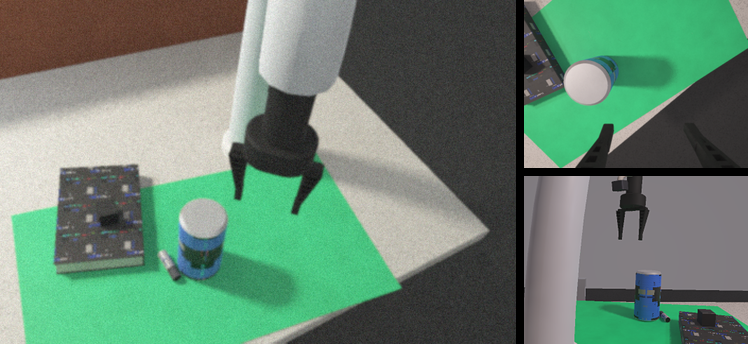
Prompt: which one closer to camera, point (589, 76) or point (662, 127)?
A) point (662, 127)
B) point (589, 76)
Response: B

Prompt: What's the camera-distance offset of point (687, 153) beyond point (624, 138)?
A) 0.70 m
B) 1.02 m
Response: B

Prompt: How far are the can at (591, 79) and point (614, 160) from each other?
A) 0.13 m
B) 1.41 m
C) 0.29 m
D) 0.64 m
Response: B

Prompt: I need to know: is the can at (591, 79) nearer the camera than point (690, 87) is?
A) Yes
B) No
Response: A

